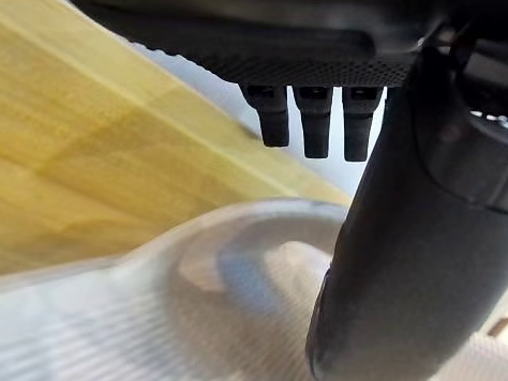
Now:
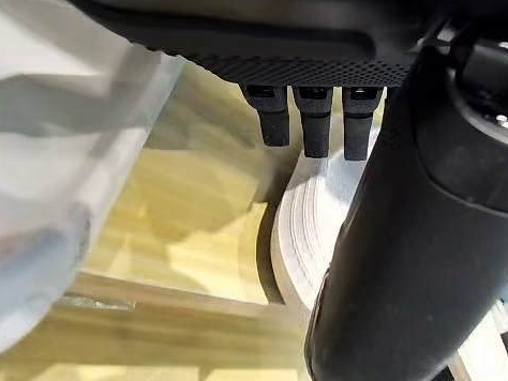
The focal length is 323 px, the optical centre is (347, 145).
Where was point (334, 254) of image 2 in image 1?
on the gripper
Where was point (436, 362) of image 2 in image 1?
on the gripper
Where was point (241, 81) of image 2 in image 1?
on the gripper
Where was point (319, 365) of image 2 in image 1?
on the gripper
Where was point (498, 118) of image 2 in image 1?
on the gripper
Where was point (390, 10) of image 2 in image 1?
on the gripper
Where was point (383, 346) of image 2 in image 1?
on the gripper
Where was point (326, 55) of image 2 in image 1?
on the gripper
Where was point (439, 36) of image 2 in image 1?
on the gripper
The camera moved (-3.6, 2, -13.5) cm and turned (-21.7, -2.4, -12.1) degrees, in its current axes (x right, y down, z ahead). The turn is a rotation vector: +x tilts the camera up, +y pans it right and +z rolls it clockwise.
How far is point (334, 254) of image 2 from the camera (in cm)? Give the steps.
Match in image 1: it moves with the camera, so can't triangulate
Estimated depth ≈ 7.4 cm
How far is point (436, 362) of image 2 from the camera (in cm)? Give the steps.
Match in image 1: it moves with the camera, so can't triangulate
Estimated depth ≈ 7.2 cm
